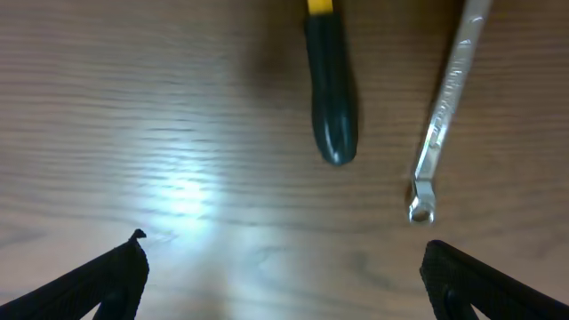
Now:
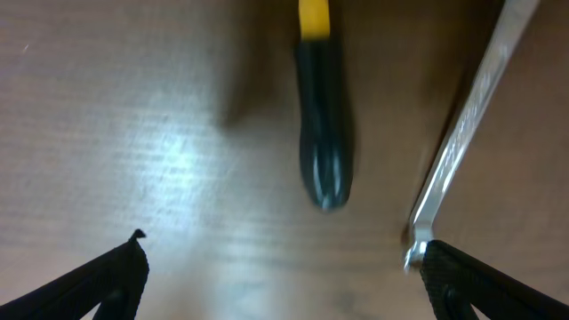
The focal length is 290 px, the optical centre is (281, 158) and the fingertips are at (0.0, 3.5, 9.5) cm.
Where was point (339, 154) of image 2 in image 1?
[346, 115]
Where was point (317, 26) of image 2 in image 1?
[323, 3]
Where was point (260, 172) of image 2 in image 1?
[278, 138]
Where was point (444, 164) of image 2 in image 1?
[437, 123]
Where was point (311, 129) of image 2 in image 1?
[320, 93]
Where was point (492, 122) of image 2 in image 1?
[475, 83]
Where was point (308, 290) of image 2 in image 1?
[324, 252]
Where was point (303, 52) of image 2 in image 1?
[312, 26]
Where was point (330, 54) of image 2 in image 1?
[333, 31]
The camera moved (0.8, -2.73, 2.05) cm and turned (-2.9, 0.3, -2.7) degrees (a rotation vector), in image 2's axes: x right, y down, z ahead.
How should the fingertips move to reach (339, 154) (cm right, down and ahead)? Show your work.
Same point in image 1: (346, 115)
Lens distortion: small
With the camera's turn undone = (346, 115) rotated by (2.9, -0.3, 2.7) degrees = (347, 103)
Disparity in y = 103 - 154 = -51 px
Pixels from centre = 103 - 158 = -55 px
Depth = (focal length × move down - pixels from centre × move ahead) / disparity = (290 × (-2.73) - (-55) × 2.05) / (-51) = (-791.7 - (-112.75)) / (-51) = -678.95 / (-51) = 13.3 cm
Right of the camera = (x - centre x) × depth / focal length = (339 - 281) × 13.3 / 290 = 2.7 cm
Down from the camera = (y - centre y) × depth / focal length = (154 - 158) × 13.3 / 290 = -0.2 cm
From the fingertips = (right, down, depth) - fingertips = (2.7, -0.2, 13.3) - (0.0, 3.5, 9.5) = (2.7, -3.7, 3.8) cm
Between the fingers? no
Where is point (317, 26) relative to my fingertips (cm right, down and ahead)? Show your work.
Same point in image 1: (323, 3)
Lens distortion: small
With the camera's turn undone = (323, 3) rotated by (2.9, -0.3, 2.7) degrees = (330, -14)
Disparity in y = -14 - 26 = -40 px
Pixels from centre = -14 - 158 = -172 px
Depth = (focal length × move down - pixels from centre × move ahead) / disparity = (290 × (-2.73) - (-172) × 2.05) / (-40) = (-791.7 - (-352.6)) / (-40) = -439.1 / (-40) = 11.0 cm
Right of the camera = (x - centre x) × depth / focal length = (317 - 281) × 11.0 / 290 = 1.4 cm
Down from the camera = (y - centre y) × depth / focal length = (26 - 158) × 11.0 / 290 = -5.0 cm
From the fingertips = (right, down, depth) - fingertips = (1.4, -5.0, 11.0) - (0.0, 3.5, 9.5) = (1.4, -8.5, 1.5) cm
Between the fingers? no
